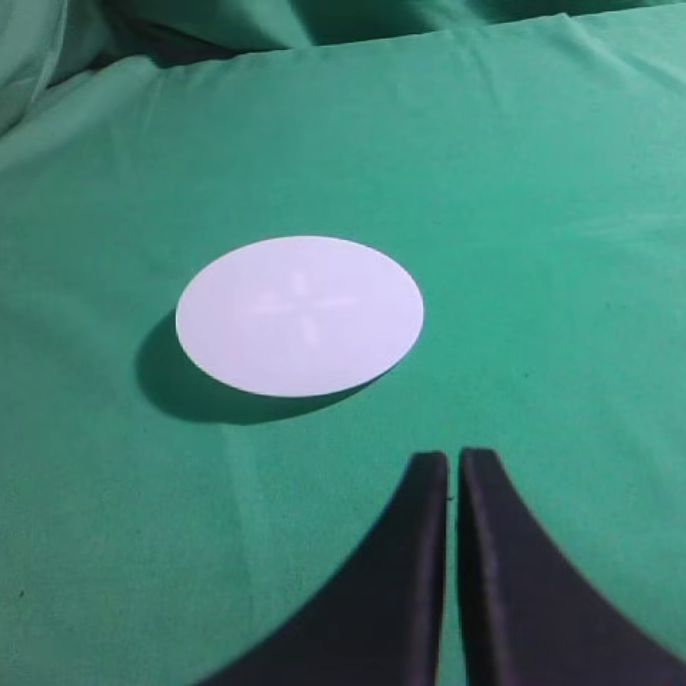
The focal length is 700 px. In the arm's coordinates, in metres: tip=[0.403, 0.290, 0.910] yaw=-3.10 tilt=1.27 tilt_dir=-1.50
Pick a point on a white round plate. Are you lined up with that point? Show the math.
White round plate: at (302, 315)
Going straight down, the gripper lands: below the picture
Offset right in the picture: about -0.081 m
Offset up in the picture: about 0.193 m
Picture right, in the arm's axes = (cos(yaw), sin(yaw)) = (cos(-3.10), sin(-3.10)) = (-0.999, -0.042)
Picture up, in the arm's axes = (-sin(yaw), cos(yaw)) = (0.042, -0.999)
Move = offset right * picture right + offset up * picture up = -0.081 * (-0.999, -0.042) + 0.193 * (0.042, -0.999) = (0.089, -0.189) m
Target = tip + move = (0.403, 0.290) + (0.089, -0.189) = (0.492, 0.101) m
Length of the move = sqrt(0.089^2 + (-0.189)^2) = 0.209 m
Lined up (within 0.02 m)? 0.209 >= 0.02, so no
